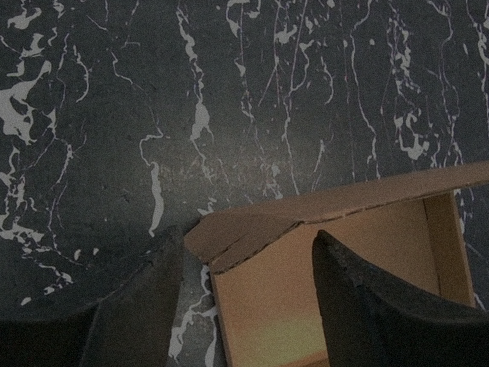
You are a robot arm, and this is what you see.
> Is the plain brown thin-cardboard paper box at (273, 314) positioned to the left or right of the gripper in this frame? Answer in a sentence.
The plain brown thin-cardboard paper box at (273, 314) is positioned to the gripper's right.
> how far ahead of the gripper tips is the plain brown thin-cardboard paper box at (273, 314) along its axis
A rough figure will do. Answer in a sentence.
In the gripper's forward direction, the gap from the tips to the plain brown thin-cardboard paper box at (273, 314) measures 1 inch.
